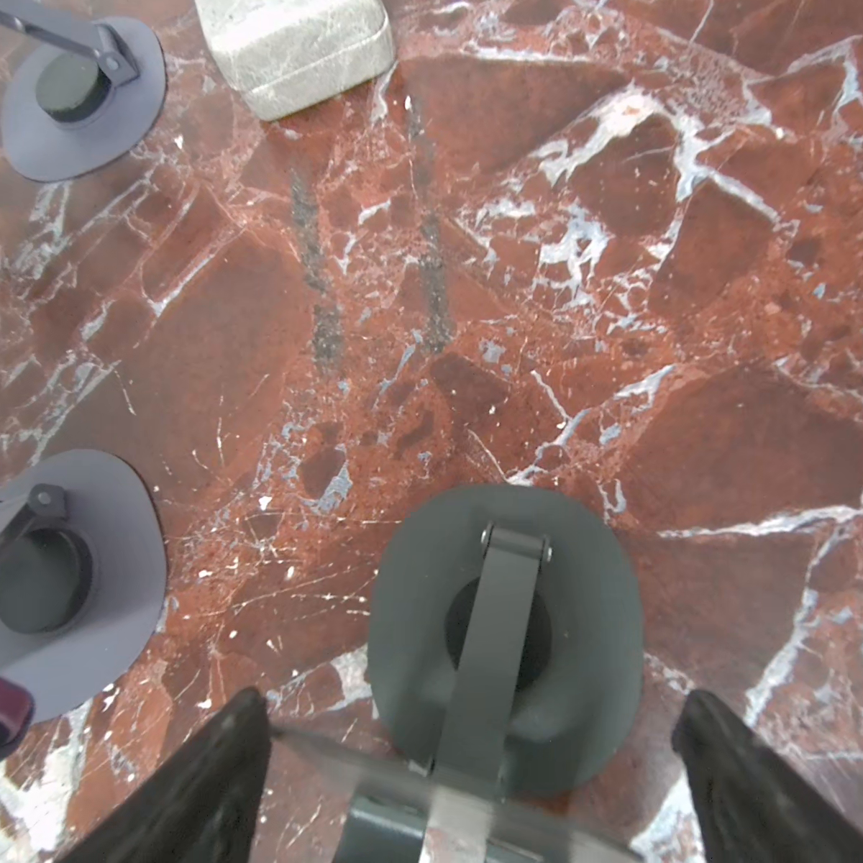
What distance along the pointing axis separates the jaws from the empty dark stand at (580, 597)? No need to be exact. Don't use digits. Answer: Forty-nine millimetres.
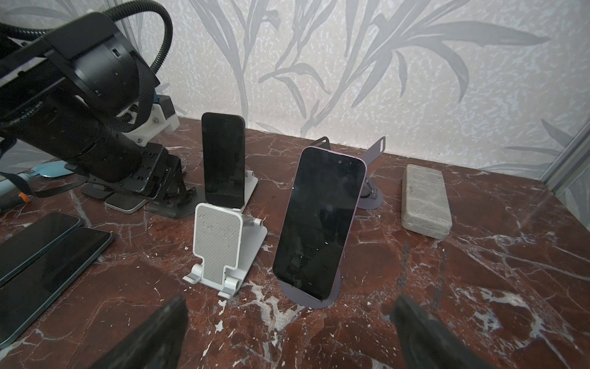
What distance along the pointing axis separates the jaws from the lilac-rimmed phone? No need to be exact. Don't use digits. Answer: One hundred eighteen millimetres.
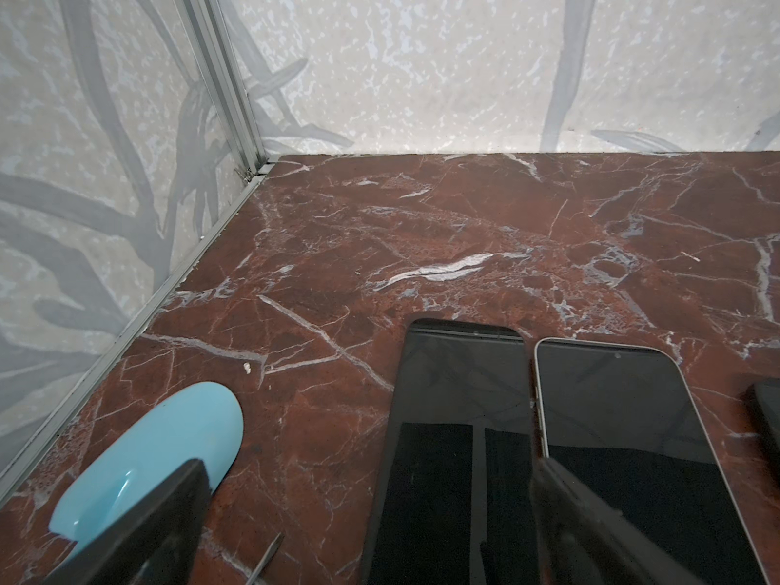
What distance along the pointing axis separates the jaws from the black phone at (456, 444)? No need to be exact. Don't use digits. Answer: Fifty millimetres.
